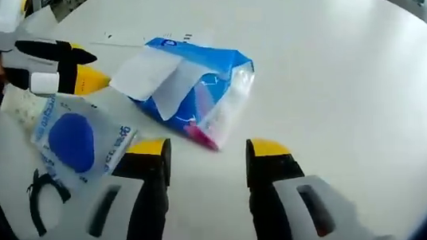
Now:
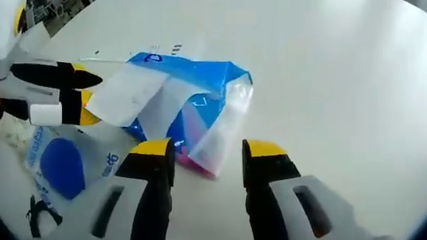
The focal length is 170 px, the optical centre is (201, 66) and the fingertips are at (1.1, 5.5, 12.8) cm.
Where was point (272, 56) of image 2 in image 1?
[275, 51]
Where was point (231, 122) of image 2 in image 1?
[235, 103]
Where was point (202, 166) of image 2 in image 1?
[208, 137]
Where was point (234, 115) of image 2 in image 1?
[238, 97]
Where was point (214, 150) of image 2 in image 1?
[219, 125]
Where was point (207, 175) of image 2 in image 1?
[212, 146]
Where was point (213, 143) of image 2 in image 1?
[218, 119]
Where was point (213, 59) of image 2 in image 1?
[221, 47]
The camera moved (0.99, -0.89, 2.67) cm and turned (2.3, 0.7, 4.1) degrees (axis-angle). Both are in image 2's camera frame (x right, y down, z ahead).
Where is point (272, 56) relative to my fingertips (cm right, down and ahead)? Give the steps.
Match in image 1: (275, 51)
Lens distortion: small
Corrected for the turn = (275, 51) rotated by (-2.3, -0.7, -4.1) degrees = (271, 53)
Parallax in y = 53 - 56 = -3 px, too small to triangulate
Estimated depth ~ 23.3 cm
Right of the camera ~ 10.5 cm
Down from the camera ~ -1.5 cm
From the fingertips = (right, down, depth) - fingertips = (10.5, -1.5, 23.3) - (1.1, 5.5, 12.8) = (9.4, -7.0, 10.5) cm
If I closed now, would that point be between the fingertips? no
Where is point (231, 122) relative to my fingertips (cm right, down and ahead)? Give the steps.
Match in image 1: (235, 103)
Lens distortion: too large to triangulate
Estimated depth ~ 16.2 cm
Right of the camera ~ 3.0 cm
Down from the camera ~ 5.6 cm
From the fingertips = (right, down, depth) - fingertips = (3.0, 5.6, 16.2) - (1.1, 5.5, 12.8) = (1.9, 0.1, 3.4) cm
If I closed now, would that point be between the fingertips? no
